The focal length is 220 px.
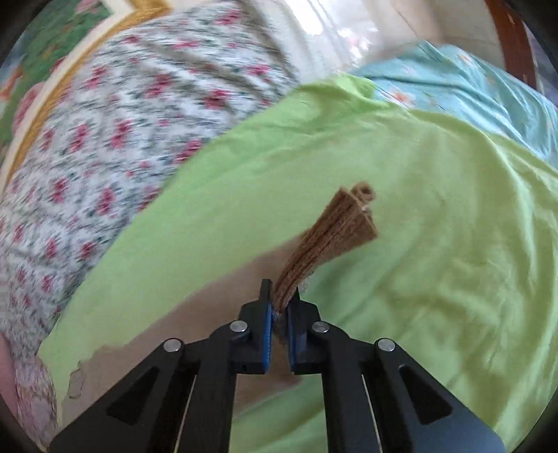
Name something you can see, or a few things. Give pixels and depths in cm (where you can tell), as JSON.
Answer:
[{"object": "green sheet", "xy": [418, 244], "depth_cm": 13.3}, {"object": "light blue cover", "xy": [453, 87]}]

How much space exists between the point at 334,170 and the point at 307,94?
0.18 m

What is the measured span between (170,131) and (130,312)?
1.008 feet

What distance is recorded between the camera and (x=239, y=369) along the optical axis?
0.07 metres

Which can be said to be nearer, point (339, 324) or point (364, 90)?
point (339, 324)

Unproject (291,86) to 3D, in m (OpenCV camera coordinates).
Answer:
(0.028, -0.259, 0.328)

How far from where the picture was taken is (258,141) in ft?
1.04

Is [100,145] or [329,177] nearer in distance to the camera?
[329,177]

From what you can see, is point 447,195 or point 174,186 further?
point 174,186

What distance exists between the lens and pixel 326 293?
0.496 feet

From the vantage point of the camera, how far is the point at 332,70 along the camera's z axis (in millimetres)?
354

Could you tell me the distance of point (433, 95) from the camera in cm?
39.8

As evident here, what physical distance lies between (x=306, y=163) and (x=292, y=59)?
0.775 feet

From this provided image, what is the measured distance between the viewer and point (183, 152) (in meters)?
0.32

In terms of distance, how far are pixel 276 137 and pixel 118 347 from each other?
17.30 inches

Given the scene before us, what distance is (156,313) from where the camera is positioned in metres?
0.24

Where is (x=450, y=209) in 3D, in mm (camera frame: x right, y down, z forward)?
(141, -16, 131)

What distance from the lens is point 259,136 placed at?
31.7cm
